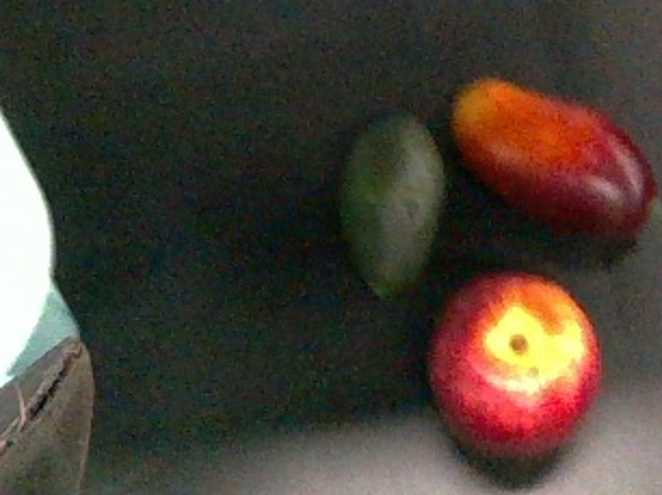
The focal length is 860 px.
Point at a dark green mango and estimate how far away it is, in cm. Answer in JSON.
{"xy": [390, 199], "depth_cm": 44.0}
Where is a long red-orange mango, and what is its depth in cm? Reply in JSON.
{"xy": [557, 154], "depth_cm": 44.5}
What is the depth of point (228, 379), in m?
0.440
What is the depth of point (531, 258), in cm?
46.5
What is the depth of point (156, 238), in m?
0.486
